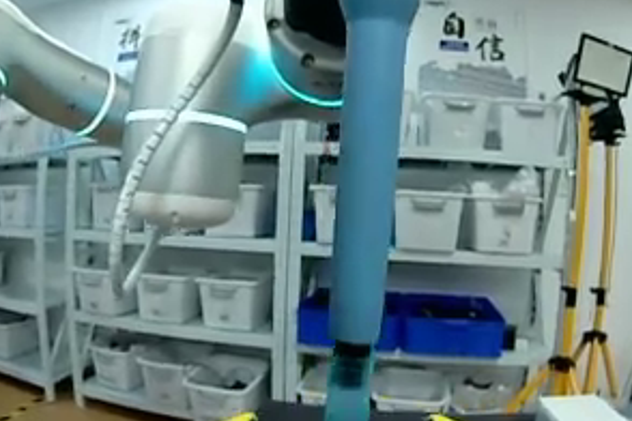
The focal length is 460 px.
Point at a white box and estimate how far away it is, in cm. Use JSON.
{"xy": [237, 301], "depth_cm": 194.9}
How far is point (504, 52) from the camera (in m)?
2.212
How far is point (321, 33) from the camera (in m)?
0.239
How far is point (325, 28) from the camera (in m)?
0.233
